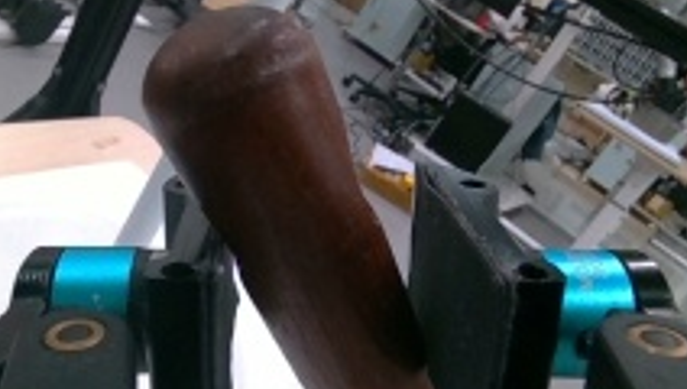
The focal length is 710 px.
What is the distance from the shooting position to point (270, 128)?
86 mm

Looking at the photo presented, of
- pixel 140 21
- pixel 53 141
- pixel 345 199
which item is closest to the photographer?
pixel 345 199

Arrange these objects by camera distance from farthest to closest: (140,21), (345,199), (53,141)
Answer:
(140,21), (53,141), (345,199)

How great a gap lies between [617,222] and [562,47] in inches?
36.36

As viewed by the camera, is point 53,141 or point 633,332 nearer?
point 633,332

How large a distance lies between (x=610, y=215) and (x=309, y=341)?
365.2 centimetres

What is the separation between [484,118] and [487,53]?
18.88 inches

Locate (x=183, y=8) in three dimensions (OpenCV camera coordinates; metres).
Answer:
(-0.819, -0.947, 3.492)

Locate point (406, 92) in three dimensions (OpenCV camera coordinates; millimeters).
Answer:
(351, -596, 4173)

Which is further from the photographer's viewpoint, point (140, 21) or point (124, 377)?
point (140, 21)

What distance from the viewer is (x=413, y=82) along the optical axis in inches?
167.32

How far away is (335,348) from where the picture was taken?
98 millimetres

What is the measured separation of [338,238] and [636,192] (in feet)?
12.193

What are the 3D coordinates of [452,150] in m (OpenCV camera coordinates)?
(0.530, -0.221, 3.634)

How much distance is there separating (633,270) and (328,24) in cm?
495.6

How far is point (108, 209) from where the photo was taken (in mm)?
537

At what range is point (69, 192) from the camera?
1.722 ft

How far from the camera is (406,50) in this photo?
4.408 metres

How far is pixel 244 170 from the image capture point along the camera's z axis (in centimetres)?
8.7

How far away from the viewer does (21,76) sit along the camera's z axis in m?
2.033

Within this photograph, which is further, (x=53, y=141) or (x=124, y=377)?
(x=53, y=141)

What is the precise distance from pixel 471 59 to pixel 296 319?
13.358 ft

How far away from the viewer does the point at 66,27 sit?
2.286 meters
